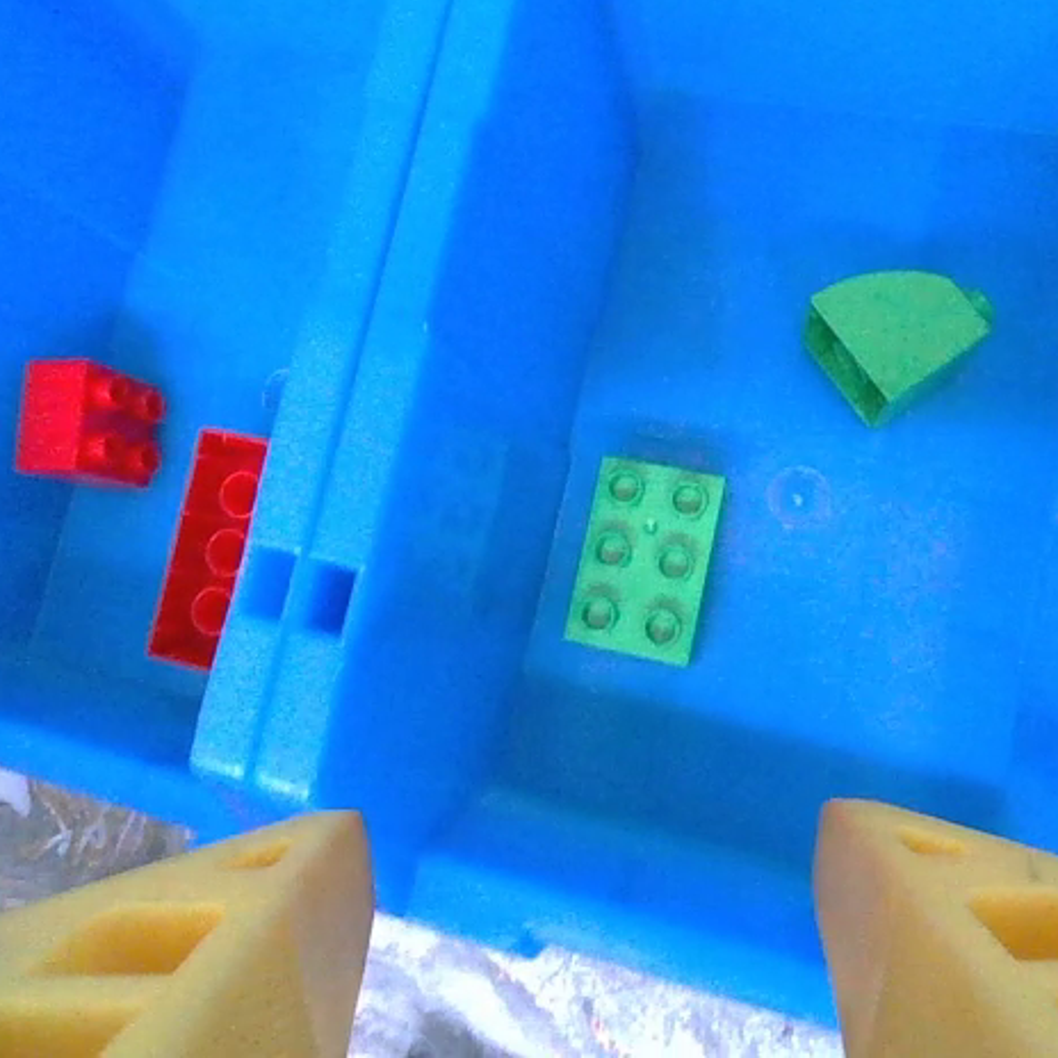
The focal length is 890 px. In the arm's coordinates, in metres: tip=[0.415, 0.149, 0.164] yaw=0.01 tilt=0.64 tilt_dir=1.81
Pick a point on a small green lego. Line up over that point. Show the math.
Small green lego: at (655, 511)
Where the gripper would land: (688, 742)
Error right in the picture ≈ -0.004 m
Error up in the picture ≈ 0.058 m
Picture right, in the arm's axes = (cos(yaw), sin(yaw)) = (cos(0.01), sin(0.01)) = (1.000, 0.010)
Picture up, in the arm's axes = (-sin(yaw), cos(yaw)) = (-0.010, 1.000)
Move = error right × picture right + error up × picture up = -0.004 × (1.000, 0.010) + 0.058 × (-0.010, 1.000) = (-0.005, 0.058) m
Target = tip + move = (0.415, 0.149) + (-0.005, 0.058) = (0.410, 0.207) m
Distance to move = √((-0.005)² + 0.058²) = 0.058 m
Lined up already (within 0.02 m)? 0.058 ≥ 0.02, so no
